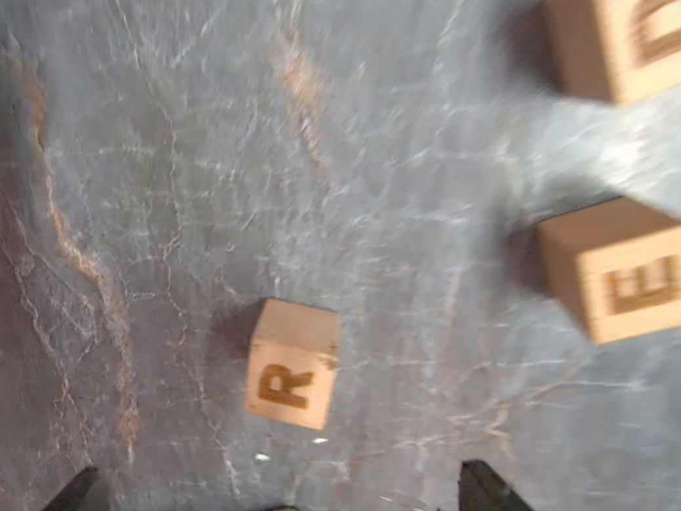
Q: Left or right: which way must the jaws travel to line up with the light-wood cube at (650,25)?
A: right
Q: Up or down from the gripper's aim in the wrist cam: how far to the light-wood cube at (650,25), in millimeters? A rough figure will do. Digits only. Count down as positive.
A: -82
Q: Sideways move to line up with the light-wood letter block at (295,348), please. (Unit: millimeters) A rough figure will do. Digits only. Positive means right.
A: 4
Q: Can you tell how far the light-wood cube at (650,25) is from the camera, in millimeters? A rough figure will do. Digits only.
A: 110
